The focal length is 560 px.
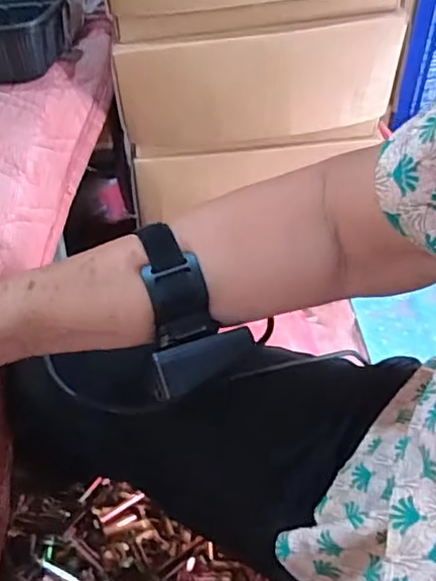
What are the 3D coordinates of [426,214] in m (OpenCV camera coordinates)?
(0.101, -0.038, 0.296)

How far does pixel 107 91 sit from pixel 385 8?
0.378 meters

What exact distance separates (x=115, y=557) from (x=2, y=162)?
17.39 inches

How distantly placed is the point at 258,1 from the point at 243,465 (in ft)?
1.842

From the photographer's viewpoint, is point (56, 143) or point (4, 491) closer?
point (4, 491)

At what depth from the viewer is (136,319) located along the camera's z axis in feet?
1.116

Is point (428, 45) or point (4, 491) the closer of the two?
point (4, 491)

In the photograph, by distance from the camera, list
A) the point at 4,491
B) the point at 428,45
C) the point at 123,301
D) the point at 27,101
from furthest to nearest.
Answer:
the point at 428,45, the point at 27,101, the point at 4,491, the point at 123,301

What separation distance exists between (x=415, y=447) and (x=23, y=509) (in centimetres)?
60.1

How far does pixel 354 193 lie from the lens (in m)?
0.341

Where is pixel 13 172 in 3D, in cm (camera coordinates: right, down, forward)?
(-23.1, -13.2, 59.9)

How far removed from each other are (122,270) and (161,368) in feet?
0.211

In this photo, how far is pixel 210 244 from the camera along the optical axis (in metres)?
0.359

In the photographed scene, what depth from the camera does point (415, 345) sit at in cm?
58.7

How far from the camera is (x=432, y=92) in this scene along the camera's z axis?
1444 millimetres

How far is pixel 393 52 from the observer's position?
2.536 ft

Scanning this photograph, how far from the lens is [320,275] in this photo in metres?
0.372

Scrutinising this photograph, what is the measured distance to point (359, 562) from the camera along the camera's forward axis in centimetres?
33.6

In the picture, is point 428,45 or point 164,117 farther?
point 428,45

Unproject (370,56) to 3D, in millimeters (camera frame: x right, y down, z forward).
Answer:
(192, -307, 768)

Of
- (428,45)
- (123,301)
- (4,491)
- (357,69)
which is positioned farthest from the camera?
(428,45)

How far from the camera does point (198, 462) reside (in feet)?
1.476

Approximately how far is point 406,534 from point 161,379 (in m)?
0.150
